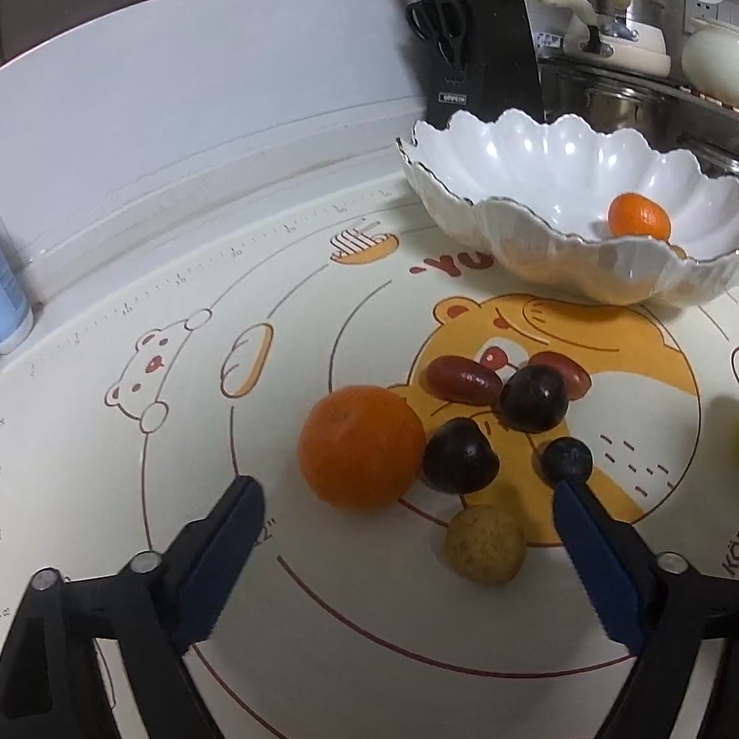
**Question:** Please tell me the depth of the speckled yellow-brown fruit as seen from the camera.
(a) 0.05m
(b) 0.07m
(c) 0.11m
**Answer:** (c)

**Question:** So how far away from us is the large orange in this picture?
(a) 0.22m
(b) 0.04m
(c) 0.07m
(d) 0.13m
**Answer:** (d)

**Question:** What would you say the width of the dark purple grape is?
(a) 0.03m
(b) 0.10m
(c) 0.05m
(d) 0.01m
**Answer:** (a)

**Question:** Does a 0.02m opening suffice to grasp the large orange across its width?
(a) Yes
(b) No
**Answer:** (b)

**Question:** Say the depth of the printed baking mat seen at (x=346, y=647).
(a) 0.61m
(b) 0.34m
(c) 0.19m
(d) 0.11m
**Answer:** (d)

